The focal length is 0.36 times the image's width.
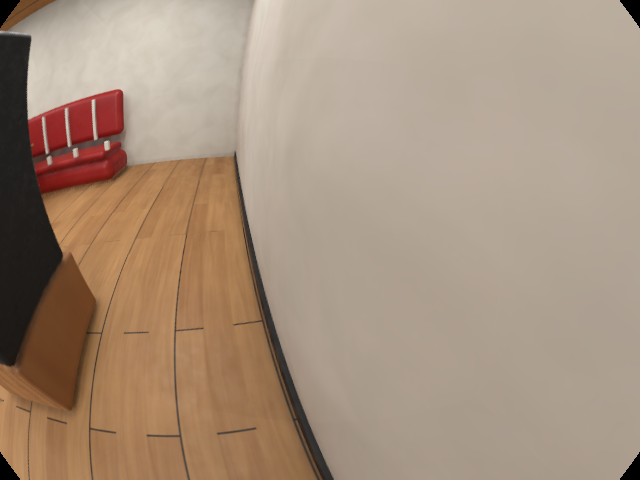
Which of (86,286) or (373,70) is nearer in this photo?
(373,70)

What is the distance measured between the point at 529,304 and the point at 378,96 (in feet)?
0.651

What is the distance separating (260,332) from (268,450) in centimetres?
47.9

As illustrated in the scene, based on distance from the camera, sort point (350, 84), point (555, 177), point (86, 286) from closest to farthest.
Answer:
point (555, 177) < point (350, 84) < point (86, 286)

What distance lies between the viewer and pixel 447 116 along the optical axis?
119 millimetres

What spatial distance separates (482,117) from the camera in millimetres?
96

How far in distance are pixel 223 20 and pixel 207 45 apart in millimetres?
407

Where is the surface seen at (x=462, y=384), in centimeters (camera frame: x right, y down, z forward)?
(9.9, 10.1, 11.8)

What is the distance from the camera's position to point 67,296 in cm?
51.1

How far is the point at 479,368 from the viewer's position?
0.107m

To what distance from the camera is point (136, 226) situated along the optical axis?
4.294 feet

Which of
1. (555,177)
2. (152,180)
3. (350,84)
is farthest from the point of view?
(152,180)

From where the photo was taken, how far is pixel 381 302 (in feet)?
0.685

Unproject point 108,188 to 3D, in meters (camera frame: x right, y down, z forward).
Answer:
(-2.333, -0.568, 1.749)

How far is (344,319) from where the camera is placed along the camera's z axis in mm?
284

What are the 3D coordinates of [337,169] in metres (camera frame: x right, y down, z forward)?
(0.021, -0.084, 0.268)

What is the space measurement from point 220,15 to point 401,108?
344.0 cm

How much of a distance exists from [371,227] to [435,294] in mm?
92

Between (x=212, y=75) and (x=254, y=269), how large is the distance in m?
2.745

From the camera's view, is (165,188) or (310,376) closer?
(310,376)

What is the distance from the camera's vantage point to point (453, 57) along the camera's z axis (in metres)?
0.099

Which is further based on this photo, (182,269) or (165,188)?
(165,188)

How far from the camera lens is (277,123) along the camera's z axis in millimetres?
538
